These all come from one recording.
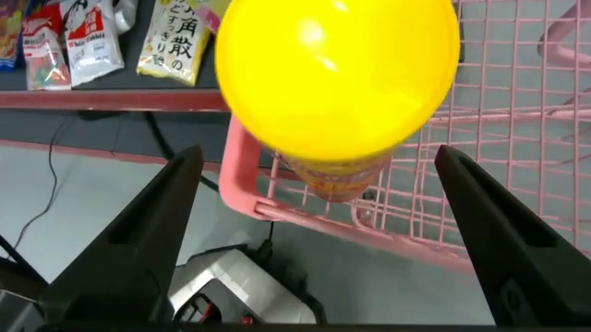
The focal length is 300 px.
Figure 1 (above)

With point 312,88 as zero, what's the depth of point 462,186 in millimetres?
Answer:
20
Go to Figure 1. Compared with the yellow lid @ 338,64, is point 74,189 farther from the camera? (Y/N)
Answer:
Y
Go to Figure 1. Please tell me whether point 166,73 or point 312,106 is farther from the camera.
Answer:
point 166,73
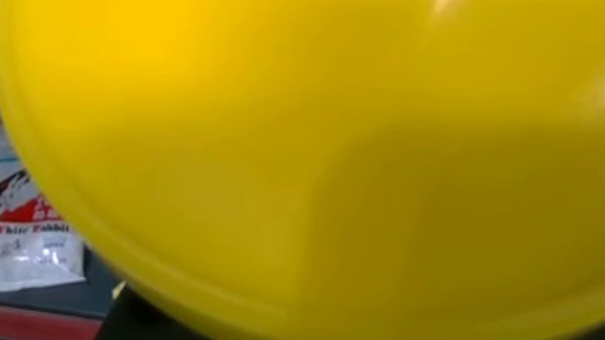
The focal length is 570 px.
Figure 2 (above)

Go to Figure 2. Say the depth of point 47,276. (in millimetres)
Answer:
660
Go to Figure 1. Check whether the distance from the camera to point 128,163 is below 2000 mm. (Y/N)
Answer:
Y
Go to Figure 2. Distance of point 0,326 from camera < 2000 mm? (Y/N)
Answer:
Y
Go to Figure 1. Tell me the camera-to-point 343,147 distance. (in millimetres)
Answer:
83
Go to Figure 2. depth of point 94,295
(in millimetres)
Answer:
659
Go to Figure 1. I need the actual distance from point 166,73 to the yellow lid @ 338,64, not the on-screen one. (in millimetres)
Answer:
506
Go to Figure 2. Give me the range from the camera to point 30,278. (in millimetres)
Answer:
659
